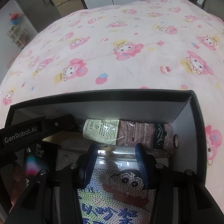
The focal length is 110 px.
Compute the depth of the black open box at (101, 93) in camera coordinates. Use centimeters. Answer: Roughly 9.9 centimeters from the viewpoint.
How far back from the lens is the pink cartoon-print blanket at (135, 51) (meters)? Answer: Roughly 0.236 meters from the viewpoint.
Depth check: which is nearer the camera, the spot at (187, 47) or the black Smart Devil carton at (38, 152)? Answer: I'd say the black Smart Devil carton at (38, 152).
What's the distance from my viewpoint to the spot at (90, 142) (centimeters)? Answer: 16.0 centimeters, roughly.
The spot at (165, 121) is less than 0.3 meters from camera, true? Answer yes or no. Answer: yes
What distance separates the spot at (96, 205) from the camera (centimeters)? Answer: The depth is 10.7 centimeters.
